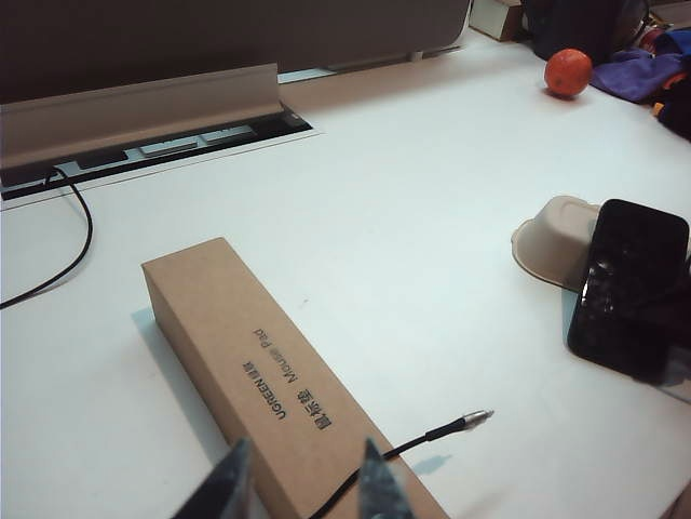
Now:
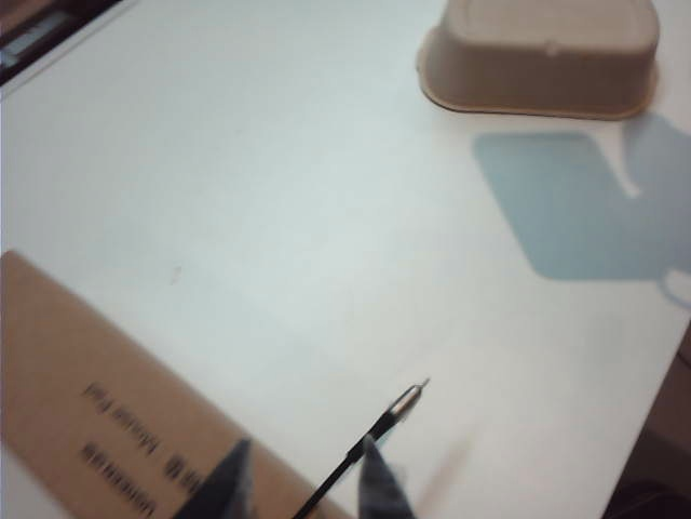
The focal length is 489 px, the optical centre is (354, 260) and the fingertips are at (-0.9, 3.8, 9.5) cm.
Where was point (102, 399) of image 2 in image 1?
[264, 340]
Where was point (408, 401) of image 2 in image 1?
[477, 417]
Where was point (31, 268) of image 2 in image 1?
[234, 252]
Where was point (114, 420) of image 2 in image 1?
[271, 354]
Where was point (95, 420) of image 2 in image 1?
[257, 349]
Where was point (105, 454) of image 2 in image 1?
[259, 372]
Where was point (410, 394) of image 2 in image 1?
[479, 414]
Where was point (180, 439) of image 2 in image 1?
[311, 382]
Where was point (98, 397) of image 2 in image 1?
[263, 338]
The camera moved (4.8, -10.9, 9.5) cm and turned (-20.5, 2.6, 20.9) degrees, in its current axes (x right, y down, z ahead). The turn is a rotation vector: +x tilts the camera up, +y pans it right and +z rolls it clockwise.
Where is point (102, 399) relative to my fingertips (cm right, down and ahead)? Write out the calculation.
Same point in image 1: (264, 340)
Lens distortion: small
Corrected for the turn = (264, 340) rotated by (20.5, -2.6, -20.9) degrees = (245, 198)
Shift in y = 198 - 399 = -201 px
Pixels from centre = 198 - 260 = -62 px
Depth = (focal length × move down - pixels from centre × move ahead) / shift = (489 × (-10.9) - (-62) × 9.5) / (-201) = (-5330.1 - (-589)) / (-201) = -4741.1 / (-201) = 23.6 cm
Right of the camera = (x - centre x) × depth / focal length = (102 - 354) × 23.6 / 489 = -12.2 cm
Down from the camera = (y - centre y) × depth / focal length = (399 - 260) × 23.6 / 489 = 6.7 cm
Offset = (right, down, depth) - fingertips = (-12.2, 6.7, 23.6) - (-0.9, 3.8, 9.5) = (-11.3, 2.9, 14.1) cm
Would the fingertips close on that exact spot? no
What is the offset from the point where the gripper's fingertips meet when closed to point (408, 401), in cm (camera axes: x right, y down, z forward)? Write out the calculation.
Same point in image 1: (477, 417)
Lens distortion: small
Corrected for the turn = (477, 417) rotated by (20.5, -2.6, -20.9) degrees = (465, 193)
Shift in y = 193 - 401 = -208 px
Pixels from centre = 193 - 260 = -67 px
Depth = (focal length × move down - pixels from centre × move ahead) / shift = (489 × (-10.9) - (-67) × 9.5) / (-208) = (-5330.1 - (-636.5)) / (-208) = -4693.6 / (-208) = 22.6 cm
Right of the camera = (x - centre x) × depth / focal length = (408 - 354) × 22.6 / 489 = 2.5 cm
Down from the camera = (y - centre y) × depth / focal length = (401 - 260) × 22.6 / 489 = 6.5 cm
Offset = (right, down, depth) - fingertips = (2.5, 6.5, 22.6) - (-0.9, 3.8, 9.5) = (3.4, 2.7, 13.1) cm
Would the fingertips close on that exact spot? no
